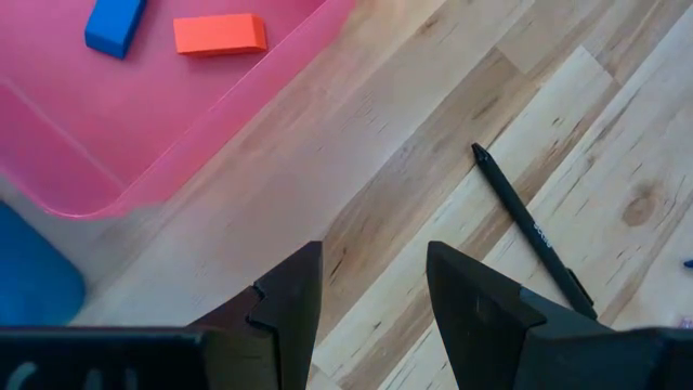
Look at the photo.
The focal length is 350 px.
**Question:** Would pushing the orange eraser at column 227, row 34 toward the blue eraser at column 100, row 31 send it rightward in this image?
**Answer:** No

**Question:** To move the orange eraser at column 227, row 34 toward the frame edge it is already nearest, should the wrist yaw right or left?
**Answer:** Right

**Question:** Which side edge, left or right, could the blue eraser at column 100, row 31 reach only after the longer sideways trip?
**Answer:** Right

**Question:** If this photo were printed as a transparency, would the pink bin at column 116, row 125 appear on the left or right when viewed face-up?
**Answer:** Left

